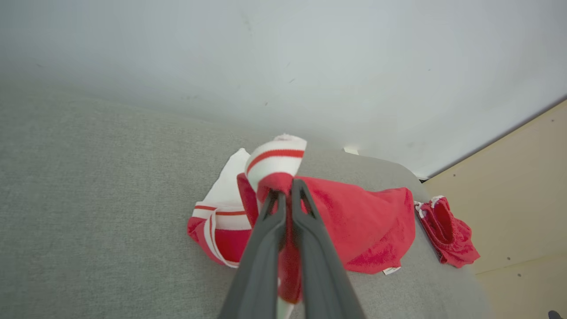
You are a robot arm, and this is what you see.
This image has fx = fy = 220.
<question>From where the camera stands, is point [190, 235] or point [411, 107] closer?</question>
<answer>Comparing point [190, 235] and point [411, 107], the smaller distance from the camera belongs to point [190, 235].</answer>
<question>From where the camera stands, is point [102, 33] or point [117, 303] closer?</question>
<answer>Comparing point [102, 33] and point [117, 303], the smaller distance from the camera belongs to point [117, 303].</answer>
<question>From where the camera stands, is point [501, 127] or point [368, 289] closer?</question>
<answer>Comparing point [501, 127] and point [368, 289], the smaller distance from the camera belongs to point [368, 289].</answer>
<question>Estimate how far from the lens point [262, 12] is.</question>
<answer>The camera sees point [262, 12] at a depth of 42.6 centimetres.</answer>
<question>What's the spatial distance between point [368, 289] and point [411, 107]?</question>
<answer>The direct distance between point [368, 289] and point [411, 107] works out to 70.2 centimetres.</answer>
